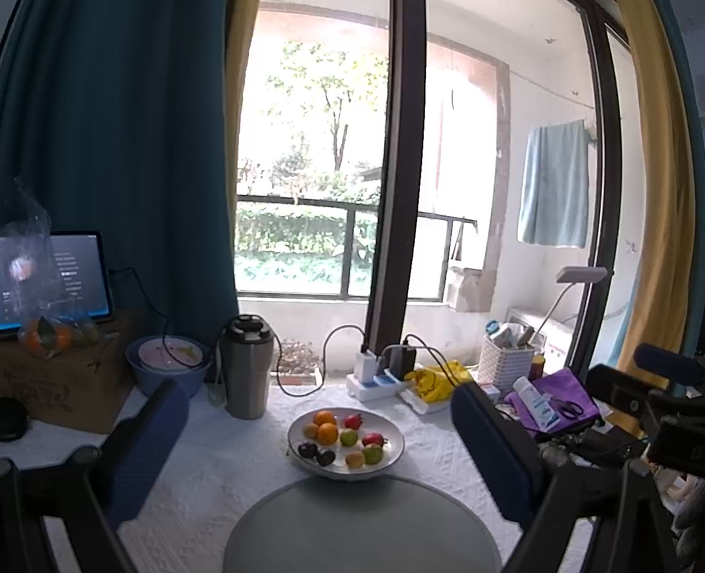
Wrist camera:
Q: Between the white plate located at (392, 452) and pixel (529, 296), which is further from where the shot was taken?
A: Pixel (529, 296) is farther.
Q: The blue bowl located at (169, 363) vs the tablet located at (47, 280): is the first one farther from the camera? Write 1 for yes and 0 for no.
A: 1
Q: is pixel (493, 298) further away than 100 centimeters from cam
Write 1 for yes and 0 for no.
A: 1
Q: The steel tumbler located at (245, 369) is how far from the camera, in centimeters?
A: That's 50.3 centimeters.
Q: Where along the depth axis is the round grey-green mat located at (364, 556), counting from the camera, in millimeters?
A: The depth is 292 millimeters.
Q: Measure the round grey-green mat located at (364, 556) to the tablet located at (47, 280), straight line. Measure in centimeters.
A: Around 57.1 centimeters, point to point.
